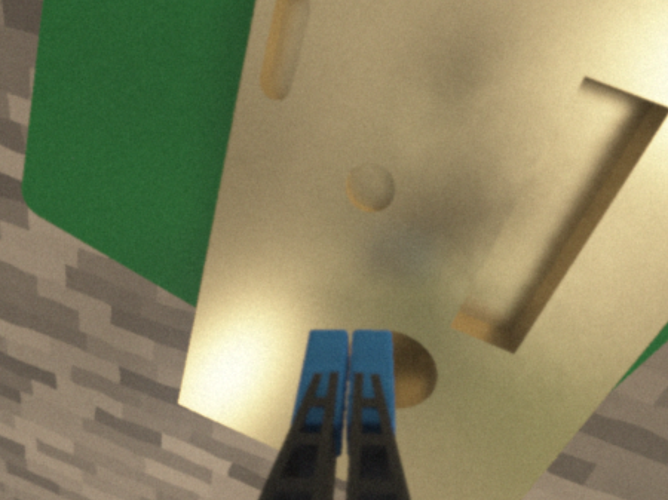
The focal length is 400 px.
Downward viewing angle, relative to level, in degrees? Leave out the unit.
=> 60
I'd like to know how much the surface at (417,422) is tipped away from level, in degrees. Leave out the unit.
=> 0
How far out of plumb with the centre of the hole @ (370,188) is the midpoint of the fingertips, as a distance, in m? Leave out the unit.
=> 0.04
